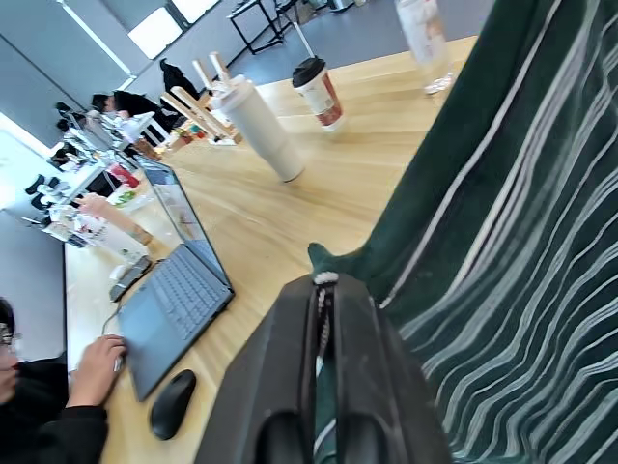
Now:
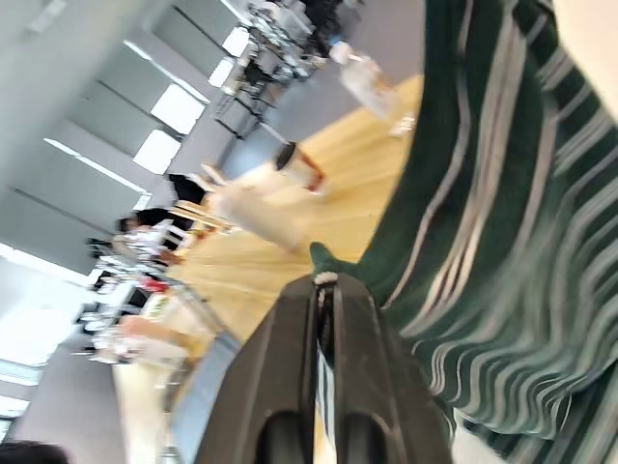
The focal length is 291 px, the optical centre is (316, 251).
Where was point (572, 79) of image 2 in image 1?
moved
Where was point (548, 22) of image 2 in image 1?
moved
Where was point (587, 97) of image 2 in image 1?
out of view
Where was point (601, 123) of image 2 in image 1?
out of view
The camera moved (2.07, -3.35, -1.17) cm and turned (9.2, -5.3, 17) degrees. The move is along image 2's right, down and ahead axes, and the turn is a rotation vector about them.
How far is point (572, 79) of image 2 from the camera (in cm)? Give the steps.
Same point in image 1: it moved, so can't triangulate
Depth ≈ 10.4 cm
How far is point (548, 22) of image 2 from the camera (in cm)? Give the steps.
Same point in image 1: it moved, so can't triangulate
Depth ≈ 9.6 cm
